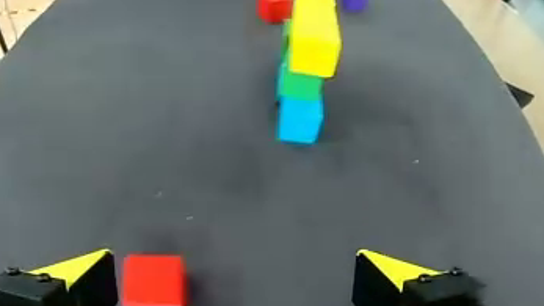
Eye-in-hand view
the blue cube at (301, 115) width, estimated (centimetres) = 3
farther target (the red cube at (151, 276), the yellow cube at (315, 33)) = yellow cube
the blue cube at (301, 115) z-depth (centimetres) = 25
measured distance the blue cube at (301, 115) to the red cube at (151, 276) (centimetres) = 16
